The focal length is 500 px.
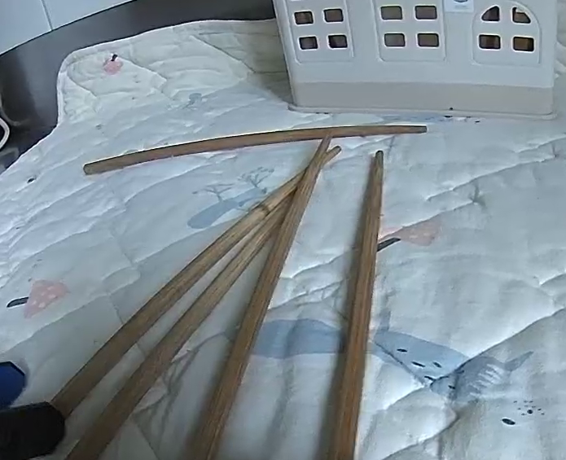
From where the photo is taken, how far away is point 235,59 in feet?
1.548

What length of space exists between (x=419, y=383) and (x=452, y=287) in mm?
46

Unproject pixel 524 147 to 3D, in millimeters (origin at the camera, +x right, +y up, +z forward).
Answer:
(137, 54, 266)

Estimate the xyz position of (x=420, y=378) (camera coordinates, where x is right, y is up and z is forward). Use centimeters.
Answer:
(4.2, -4.4, 14.3)

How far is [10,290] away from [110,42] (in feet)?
1.158

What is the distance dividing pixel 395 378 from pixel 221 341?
0.209ft

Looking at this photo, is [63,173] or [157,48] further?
[157,48]

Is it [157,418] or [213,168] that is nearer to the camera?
[157,418]

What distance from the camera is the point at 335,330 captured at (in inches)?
6.57

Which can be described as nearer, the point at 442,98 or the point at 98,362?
the point at 98,362

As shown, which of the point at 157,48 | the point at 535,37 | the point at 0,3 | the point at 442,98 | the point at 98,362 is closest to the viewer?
the point at 98,362

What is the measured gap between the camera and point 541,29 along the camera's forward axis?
0.276 meters

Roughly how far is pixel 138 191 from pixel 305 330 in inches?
7.01

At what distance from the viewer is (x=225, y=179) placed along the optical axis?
289 mm

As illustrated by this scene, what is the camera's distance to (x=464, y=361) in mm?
144

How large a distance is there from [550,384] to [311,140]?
0.730ft

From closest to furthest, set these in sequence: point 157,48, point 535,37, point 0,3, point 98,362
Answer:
point 98,362
point 535,37
point 157,48
point 0,3

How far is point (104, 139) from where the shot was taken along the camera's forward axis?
0.431 meters

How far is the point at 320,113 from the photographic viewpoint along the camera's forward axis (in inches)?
14.27

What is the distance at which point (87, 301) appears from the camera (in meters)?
0.215

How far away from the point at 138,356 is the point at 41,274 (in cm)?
10.6

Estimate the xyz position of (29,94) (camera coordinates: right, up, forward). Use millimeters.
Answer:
(-340, 203, 609)

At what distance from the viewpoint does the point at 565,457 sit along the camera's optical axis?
107 mm
